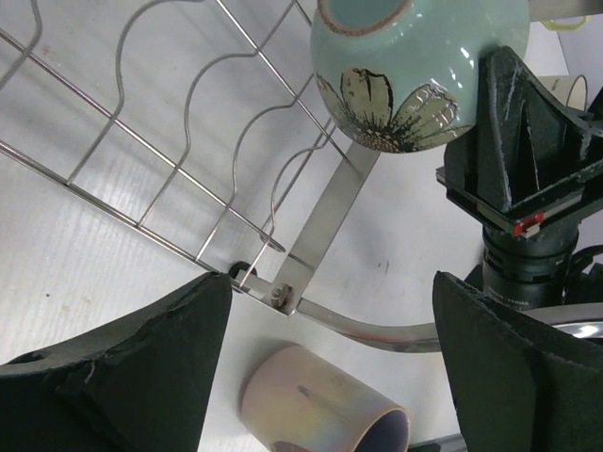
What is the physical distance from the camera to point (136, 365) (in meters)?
0.083

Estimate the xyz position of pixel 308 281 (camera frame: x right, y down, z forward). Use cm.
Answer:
(0.5, 3.6, 26.8)

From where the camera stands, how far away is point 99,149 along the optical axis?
24.0 centimetres

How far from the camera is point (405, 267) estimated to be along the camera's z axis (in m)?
0.490

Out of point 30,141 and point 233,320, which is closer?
point 30,141

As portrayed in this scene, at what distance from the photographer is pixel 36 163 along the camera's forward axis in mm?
221

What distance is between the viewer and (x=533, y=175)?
22.3 cm

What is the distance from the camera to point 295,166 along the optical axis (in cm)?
34.2

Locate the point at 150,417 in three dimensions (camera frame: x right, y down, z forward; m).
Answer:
(-0.032, 0.041, 0.090)

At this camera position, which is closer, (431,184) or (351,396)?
(351,396)

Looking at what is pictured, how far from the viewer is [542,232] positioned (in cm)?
23.1

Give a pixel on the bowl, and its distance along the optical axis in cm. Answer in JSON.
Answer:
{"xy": [417, 66], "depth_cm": 19.1}

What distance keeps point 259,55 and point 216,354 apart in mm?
232

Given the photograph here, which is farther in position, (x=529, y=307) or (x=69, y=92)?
(x=529, y=307)

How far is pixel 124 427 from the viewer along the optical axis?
0.079 m

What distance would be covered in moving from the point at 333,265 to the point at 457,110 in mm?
224

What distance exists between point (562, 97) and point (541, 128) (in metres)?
0.330

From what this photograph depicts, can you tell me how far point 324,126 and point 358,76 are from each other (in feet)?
0.495
